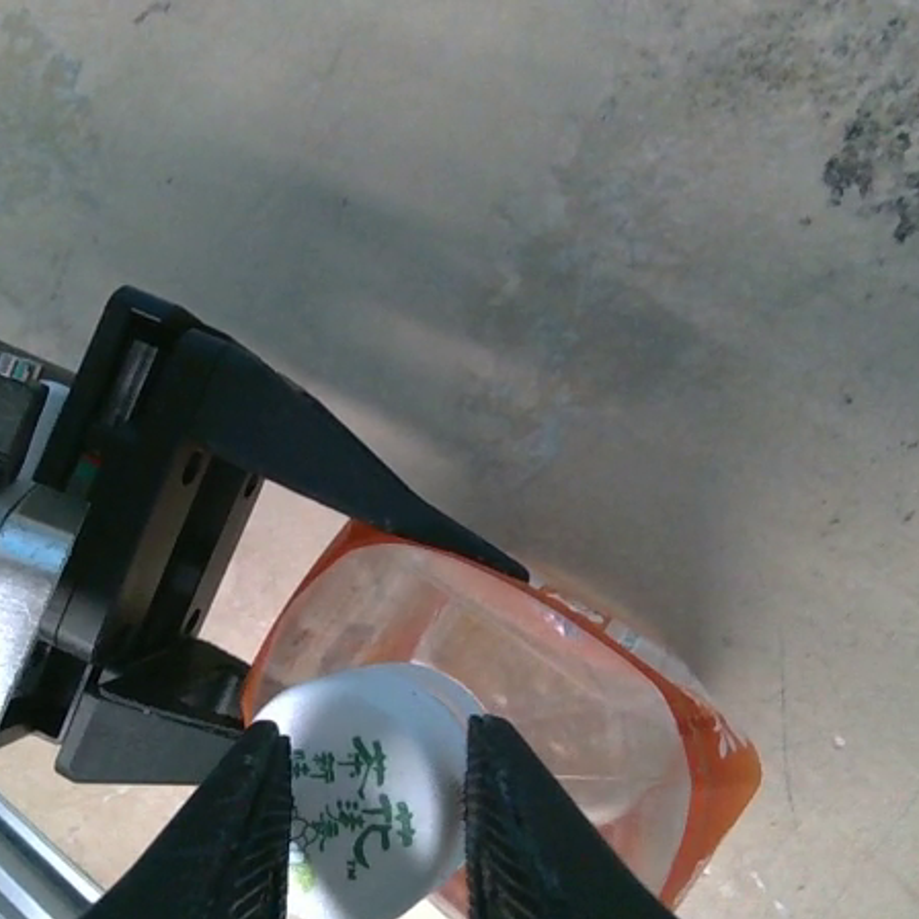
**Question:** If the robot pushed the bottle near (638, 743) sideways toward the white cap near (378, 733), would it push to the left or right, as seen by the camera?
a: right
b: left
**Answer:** b

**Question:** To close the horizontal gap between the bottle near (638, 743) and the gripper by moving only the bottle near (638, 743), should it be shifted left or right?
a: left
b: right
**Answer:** a

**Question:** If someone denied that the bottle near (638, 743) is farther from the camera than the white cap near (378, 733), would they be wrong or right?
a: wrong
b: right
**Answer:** a

